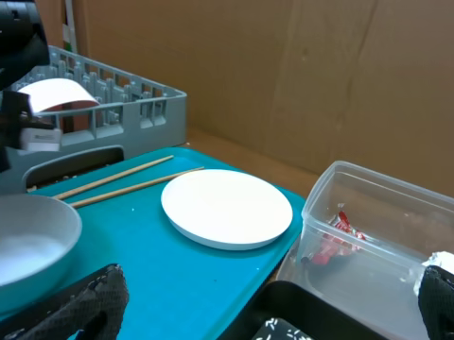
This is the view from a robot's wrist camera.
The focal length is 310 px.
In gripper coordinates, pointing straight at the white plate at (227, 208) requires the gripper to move down.
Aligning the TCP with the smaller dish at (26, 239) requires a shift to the left.
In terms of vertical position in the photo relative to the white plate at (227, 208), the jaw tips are further down.
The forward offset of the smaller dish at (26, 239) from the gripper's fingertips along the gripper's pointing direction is 18.0 cm.
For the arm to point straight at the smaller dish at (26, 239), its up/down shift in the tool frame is 12.5 cm down.
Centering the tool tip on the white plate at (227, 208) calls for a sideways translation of 6.7 cm left.
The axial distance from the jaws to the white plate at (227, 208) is 31.4 cm.
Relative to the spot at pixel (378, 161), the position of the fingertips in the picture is lower.
